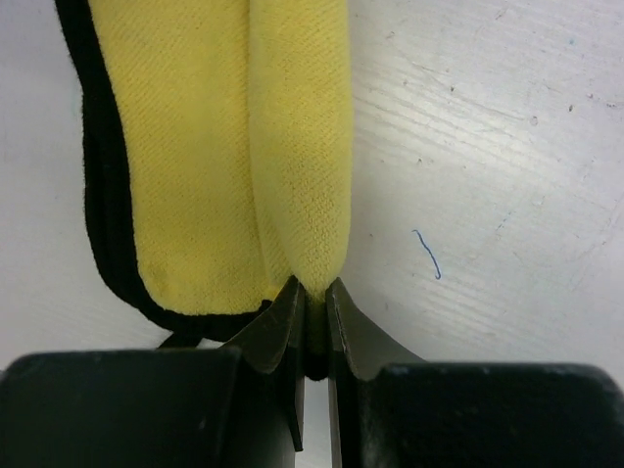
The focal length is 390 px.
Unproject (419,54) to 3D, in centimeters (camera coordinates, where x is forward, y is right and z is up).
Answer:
(15.1, 4.2, 7.1)

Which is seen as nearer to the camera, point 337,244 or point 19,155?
point 337,244

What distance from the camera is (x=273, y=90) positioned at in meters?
0.136

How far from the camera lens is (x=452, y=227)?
0.159 metres

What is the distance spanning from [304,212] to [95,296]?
0.117 metres

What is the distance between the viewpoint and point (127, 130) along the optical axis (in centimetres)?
15.5

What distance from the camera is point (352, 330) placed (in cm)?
9.1

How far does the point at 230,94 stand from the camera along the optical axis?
152 mm

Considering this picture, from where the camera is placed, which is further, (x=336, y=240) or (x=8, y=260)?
(x=8, y=260)

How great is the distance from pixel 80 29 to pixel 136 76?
0.104 feet

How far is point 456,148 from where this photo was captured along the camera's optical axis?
0.154 m

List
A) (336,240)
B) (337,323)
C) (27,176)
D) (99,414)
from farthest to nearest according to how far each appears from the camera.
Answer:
(27,176), (336,240), (337,323), (99,414)

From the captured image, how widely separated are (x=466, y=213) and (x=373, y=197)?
0.128 ft

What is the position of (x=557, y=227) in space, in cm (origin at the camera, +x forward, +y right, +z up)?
(15.4, 10.1, 0.3)

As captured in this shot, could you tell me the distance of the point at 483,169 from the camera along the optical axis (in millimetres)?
154

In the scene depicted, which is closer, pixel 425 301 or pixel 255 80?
pixel 255 80

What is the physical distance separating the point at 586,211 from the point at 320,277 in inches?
4.40

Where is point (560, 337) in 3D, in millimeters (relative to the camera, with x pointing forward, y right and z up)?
(161, 107, -44)

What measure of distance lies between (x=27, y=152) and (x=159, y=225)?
0.076m

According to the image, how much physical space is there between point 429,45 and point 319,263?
0.096m

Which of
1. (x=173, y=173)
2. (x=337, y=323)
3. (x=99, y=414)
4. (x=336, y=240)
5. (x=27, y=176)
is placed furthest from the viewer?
(x=27, y=176)

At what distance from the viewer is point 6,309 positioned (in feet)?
0.629

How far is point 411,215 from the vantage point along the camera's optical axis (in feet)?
0.528
